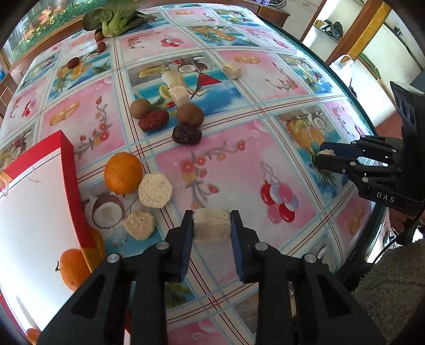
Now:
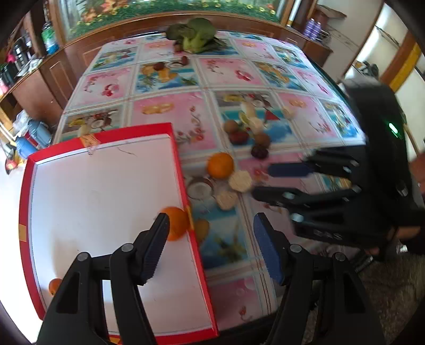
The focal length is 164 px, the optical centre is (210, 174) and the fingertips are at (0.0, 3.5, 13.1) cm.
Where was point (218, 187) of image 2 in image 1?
[130, 205]
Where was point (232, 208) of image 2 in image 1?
[153, 233]
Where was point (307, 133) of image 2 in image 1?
[265, 93]
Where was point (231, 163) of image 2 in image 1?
[135, 166]
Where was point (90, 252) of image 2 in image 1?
out of view
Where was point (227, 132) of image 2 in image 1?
[137, 118]
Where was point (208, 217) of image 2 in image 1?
[124, 251]
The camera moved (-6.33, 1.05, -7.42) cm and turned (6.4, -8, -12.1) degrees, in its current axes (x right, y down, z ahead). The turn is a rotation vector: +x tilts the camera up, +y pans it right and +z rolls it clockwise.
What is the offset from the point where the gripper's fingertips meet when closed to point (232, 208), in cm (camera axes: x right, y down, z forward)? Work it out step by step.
Match in image 1: (153, 233)
Lens distortion: small
Without the rotation = (153, 233) rotated by (-6.4, 8, 12.1) degrees = (163, 240)
Parallax in x = 163 - 232 = -69 px
Pixels from centre = 163 - 210 = -47 px
Depth = (focal length × move right - pixels from centre × move ahead) / parallax = (164 × (-6.33) - (-47) × (-7.42)) / (-69) = (-1038.12 - 348.74) / (-69) = -1386.86 / (-69) = 20.1 cm
Right of the camera = (x - centre x) × depth / focal length = (232 - 210) × 20.1 / 164 = 2.7 cm
Down from the camera = (y - centre y) × depth / focal length = (208 - 174) × 20.1 / 164 = 4.2 cm
Offset = (right, down, depth) - fingertips = (2.7, 4.2, 20.1) - (0.0, 3.5, 13.1) = (2.7, 0.7, 7.0) cm
Between the fingers? no
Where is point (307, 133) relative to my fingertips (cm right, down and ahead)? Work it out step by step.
Match in image 1: (265, 93)
Lens distortion: too large to triangulate
Depth by eye ≈ 26.4 cm
Right of the camera ≈ 18.3 cm
Down from the camera ≈ -7.9 cm
Offset = (right, down, depth) - fingertips = (18.3, -7.9, 26.4) - (0.0, 3.5, 13.1) = (18.3, -11.4, 13.3) cm
Between the fingers? no
